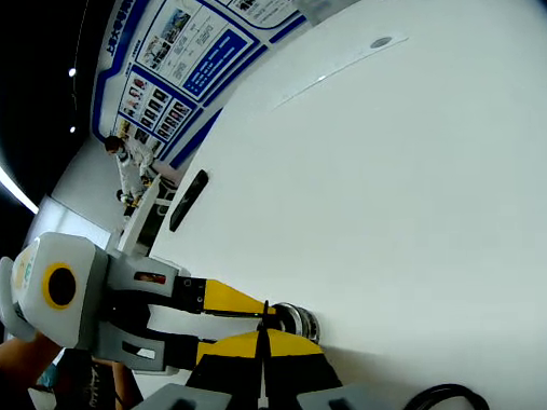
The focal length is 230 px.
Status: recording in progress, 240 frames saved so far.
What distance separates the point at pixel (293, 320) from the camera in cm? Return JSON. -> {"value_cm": 12.4}
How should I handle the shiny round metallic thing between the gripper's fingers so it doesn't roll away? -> Grip it gently but firmly by its sides.
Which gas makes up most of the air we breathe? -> Nitrogen
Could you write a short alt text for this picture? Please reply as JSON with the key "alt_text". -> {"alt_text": "A gripper with yellow and black fingers at a shiny metallic object on a white tabletop, with blue and white display panels in the background"}
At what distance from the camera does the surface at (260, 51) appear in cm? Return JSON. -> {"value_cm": 179.0}
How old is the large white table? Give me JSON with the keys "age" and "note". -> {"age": null, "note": "The table's age can't be told from a photo."}
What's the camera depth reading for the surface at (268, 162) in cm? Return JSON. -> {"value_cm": 31.1}
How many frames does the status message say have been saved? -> The status message says 240 frames have been saved.
